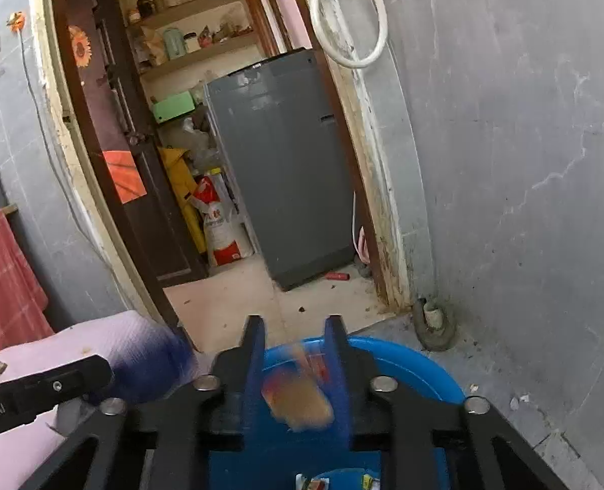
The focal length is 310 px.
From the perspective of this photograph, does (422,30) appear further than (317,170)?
No

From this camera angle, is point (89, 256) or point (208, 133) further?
point (208, 133)

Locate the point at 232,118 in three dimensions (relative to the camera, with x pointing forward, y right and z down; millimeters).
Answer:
(967, -233, -429)

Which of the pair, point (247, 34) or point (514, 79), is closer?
point (514, 79)

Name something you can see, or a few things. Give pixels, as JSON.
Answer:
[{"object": "blurred red-and-orange wrapper", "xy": [298, 400]}]

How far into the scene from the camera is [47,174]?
573 mm

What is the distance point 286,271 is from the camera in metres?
1.215

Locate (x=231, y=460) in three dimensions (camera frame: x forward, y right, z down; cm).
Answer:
(28.4, -7.8, 24.5)

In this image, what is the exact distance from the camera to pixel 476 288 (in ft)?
2.188

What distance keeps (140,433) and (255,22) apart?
6.906 feet

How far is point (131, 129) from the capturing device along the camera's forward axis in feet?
4.175

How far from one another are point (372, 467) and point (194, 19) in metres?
2.318

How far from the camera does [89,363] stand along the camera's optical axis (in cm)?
13.3

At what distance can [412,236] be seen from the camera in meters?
0.830

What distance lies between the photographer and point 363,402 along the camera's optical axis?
2.84 inches

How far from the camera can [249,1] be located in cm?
148.8

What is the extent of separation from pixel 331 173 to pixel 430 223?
449mm

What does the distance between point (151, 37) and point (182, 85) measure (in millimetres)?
421
